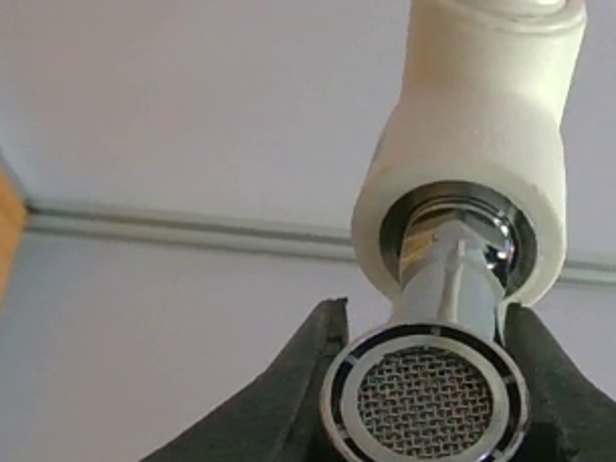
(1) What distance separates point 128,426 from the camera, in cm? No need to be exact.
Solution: around 89 cm
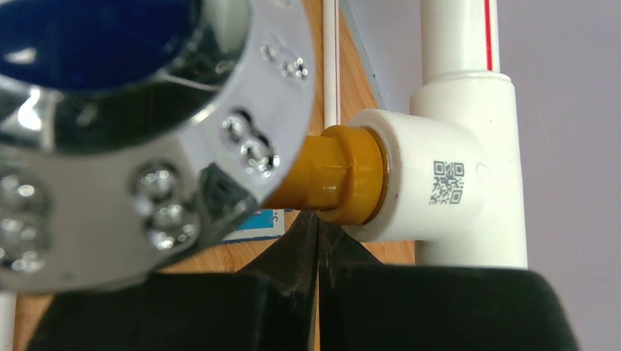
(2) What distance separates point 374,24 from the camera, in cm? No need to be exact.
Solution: around 59 cm
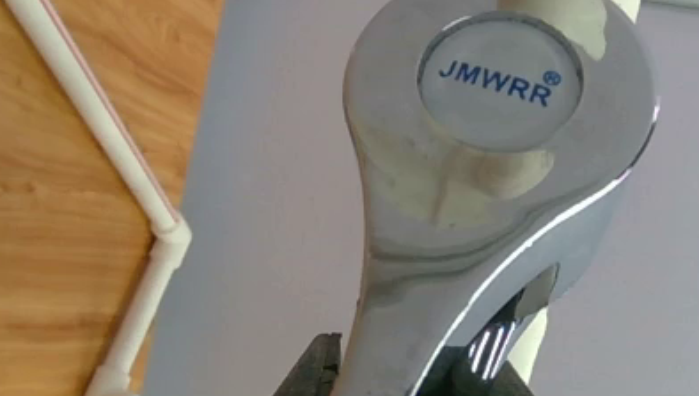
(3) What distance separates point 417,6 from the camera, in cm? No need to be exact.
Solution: around 12 cm
